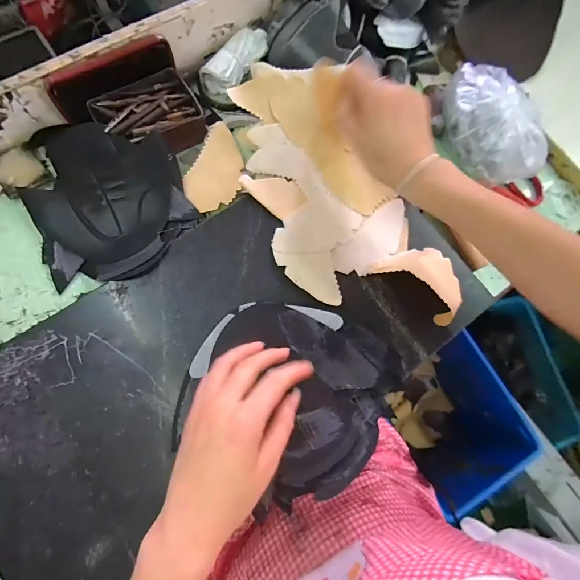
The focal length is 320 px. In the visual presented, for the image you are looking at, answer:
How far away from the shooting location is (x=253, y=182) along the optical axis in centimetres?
42.0

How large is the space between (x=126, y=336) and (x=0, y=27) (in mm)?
1894

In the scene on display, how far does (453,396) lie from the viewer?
0.83m

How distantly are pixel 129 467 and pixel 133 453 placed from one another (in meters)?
0.01

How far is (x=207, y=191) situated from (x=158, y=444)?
31.0 centimetres

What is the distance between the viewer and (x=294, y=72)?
0.41 meters

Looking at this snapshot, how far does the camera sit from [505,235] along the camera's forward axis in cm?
28.3

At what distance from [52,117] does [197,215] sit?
230mm

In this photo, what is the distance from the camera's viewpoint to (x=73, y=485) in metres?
0.32

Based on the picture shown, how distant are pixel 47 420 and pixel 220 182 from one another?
0.34 meters

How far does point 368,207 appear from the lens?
42.4 centimetres

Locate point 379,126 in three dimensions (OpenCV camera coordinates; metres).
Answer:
(0.083, -0.152, 0.298)

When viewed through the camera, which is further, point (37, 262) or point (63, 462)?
point (37, 262)

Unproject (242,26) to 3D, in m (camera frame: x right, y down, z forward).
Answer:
(-0.070, -0.386, 0.469)

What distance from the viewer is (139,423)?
1.122 feet

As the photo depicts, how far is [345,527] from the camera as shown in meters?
0.34

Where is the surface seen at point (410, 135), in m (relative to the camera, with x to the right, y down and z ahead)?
(0.114, -0.146, 0.303)

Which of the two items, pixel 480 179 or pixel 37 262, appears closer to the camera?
pixel 37 262

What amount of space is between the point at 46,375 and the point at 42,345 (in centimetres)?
3.3

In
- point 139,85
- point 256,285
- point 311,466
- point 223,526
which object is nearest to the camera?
point 223,526

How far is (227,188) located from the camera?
0.43m

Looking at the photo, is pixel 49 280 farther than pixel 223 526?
Yes

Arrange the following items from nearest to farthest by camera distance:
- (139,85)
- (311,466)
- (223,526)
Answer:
(223,526) < (311,466) < (139,85)
